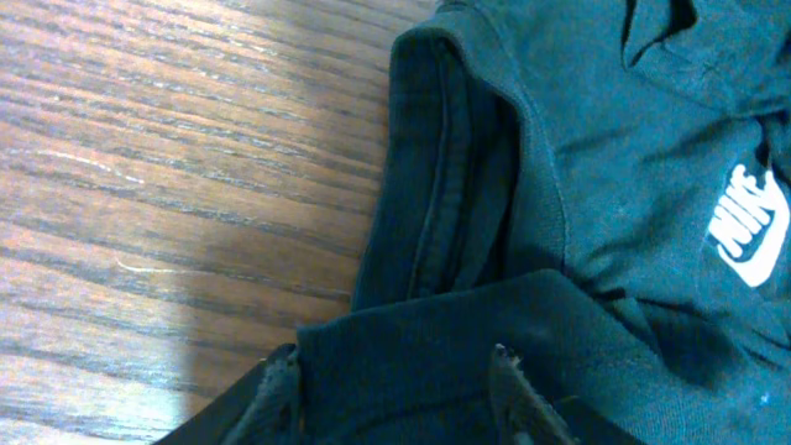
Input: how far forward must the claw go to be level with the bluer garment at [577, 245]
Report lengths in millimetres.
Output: Something like 26 mm.
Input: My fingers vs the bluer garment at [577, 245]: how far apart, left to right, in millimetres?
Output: Roughly 50 mm right.
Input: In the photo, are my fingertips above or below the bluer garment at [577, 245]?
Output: The fingertips appear below the bluer garment at [577, 245] in the photo.
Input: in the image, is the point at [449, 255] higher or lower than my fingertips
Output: The point at [449, 255] is higher in the image.
